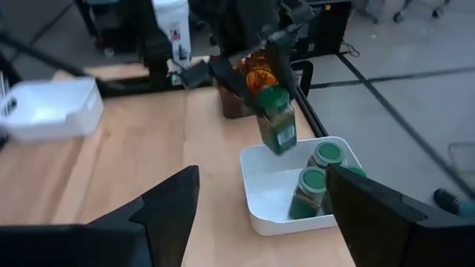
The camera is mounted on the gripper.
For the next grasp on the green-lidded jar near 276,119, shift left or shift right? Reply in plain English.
From what I can see, right.
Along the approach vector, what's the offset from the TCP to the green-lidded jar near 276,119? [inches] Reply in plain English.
8.1 inches ahead.
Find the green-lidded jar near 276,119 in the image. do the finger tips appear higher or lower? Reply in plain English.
In the image, the finger tips appear lower than the green-lidded jar near 276,119.
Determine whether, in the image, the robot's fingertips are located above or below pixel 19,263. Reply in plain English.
In the image, the robot's fingertips are above pixel 19,263.
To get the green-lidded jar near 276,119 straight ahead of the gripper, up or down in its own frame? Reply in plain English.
It's down in the gripper's frame.
